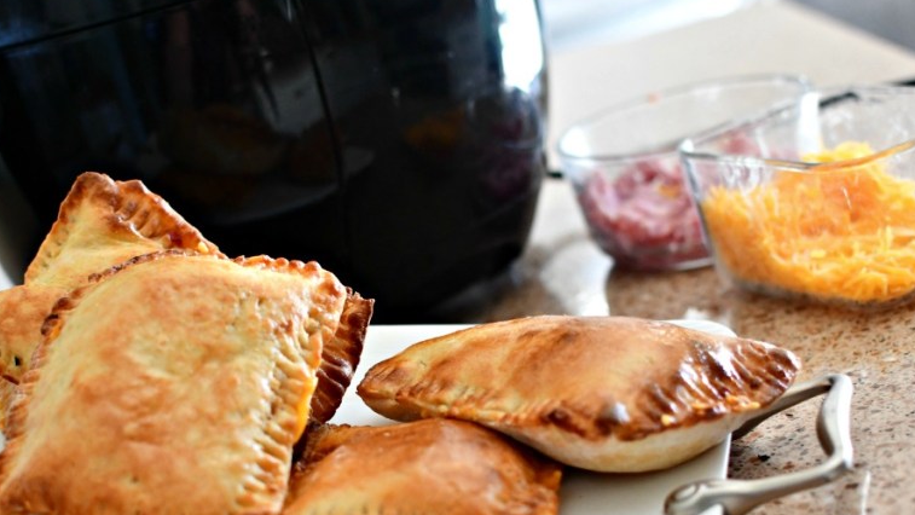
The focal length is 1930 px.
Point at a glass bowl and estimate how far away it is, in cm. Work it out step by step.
Location: (652, 167)
Opposite edges: (592, 236), (765, 75)
Apparent span = sqrt((765 - 592)^2 + (236 - 75)^2) = 236 px
True span ≈ 10.5 cm
Depth = focal length * true span / apparent span = 1930 * 10.5 / 236 = 85.9 cm
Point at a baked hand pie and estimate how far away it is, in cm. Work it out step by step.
Location: (586, 386)
Opposite edges: (360, 382), (783, 389)
Apparent span = sqrt((783 - 360)^2 + (389 - 382)^2) = 423 px
True span ≈ 12.6 cm
Depth = focal length * true span / apparent span = 1930 * 12.6 / 423 = 57.5 cm
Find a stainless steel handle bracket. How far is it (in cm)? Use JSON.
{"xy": [783, 482], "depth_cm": 54.7}
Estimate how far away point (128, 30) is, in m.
0.710
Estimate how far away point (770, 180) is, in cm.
74.6
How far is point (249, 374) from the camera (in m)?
0.573
